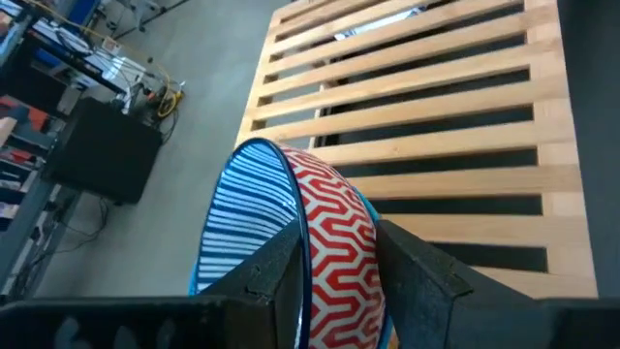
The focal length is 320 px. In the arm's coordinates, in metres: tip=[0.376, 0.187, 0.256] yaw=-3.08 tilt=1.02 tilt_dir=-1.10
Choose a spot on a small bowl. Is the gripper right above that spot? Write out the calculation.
Small bowl: at (329, 233)
Where the gripper would land: (341, 232)
Error right in the image ≈ 0.003 m
Error up in the image ≈ -0.005 m
Image right, in the arm's axes = (cos(yaw), sin(yaw)) = (cos(-3.08), sin(-3.08)) = (-0.998, -0.062)
Image up, in the arm's axes = (-sin(yaw), cos(yaw)) = (0.062, -0.998)
Move = error right × image right + error up × image up = 0.003 × (-0.998, -0.062) + (-0.005) × (0.062, -0.998) = (-0.003, 0.005) m
Goal = tip + move = (0.376, 0.187) + (-0.003, 0.005) = (0.373, 0.192) m
Length of the move = √((-0.003)² + 0.005²) = 0.006 m
Lined up (within 0.02 m)? 0.006 < 0.02, so yes
